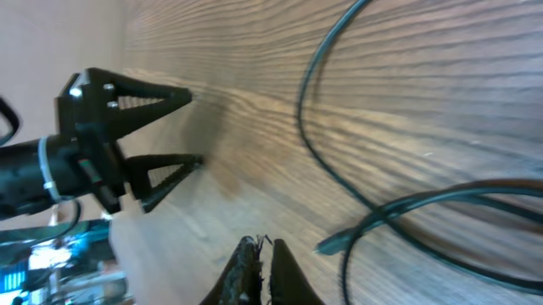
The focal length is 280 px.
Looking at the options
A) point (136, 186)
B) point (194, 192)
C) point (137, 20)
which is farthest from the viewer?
point (137, 20)

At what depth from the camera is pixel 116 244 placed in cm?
63.8

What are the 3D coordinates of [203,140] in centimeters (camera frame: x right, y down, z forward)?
(-7.5, -1.2, 31.4)

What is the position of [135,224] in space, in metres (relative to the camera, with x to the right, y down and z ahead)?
(-0.253, 0.138, 0.517)

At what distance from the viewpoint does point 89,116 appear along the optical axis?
0.625 ft

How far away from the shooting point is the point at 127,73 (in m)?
0.577

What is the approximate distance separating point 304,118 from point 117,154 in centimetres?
18.3

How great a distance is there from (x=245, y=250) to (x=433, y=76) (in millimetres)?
121

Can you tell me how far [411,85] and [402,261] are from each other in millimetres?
92

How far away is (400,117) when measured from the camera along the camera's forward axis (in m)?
0.145

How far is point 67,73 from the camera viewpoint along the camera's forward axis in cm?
56.7

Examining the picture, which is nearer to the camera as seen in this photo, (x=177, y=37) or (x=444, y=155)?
(x=444, y=155)

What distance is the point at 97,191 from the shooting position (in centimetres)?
23.0

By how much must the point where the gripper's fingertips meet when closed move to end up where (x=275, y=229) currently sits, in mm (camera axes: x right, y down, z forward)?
(5, 27, 124)

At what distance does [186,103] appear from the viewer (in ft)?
0.765

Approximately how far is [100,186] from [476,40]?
26.8 centimetres

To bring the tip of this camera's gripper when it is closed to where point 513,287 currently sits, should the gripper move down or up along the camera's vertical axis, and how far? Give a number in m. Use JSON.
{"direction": "down", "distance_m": 0.020}

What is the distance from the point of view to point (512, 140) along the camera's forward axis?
11.1cm

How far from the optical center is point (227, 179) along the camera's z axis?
0.273 meters

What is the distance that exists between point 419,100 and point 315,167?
0.077m

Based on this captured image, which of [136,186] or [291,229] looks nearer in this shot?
[291,229]

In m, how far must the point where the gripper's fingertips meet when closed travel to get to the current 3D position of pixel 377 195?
0.086

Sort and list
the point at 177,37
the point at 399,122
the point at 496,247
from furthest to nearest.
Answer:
the point at 177,37 → the point at 399,122 → the point at 496,247

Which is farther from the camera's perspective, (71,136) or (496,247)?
(71,136)

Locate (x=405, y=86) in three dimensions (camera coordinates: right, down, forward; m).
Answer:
(0.071, -0.034, 0.144)

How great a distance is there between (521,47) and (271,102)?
0.151 metres

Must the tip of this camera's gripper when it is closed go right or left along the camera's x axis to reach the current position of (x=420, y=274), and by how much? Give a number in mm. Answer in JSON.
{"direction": "right", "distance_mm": 76}
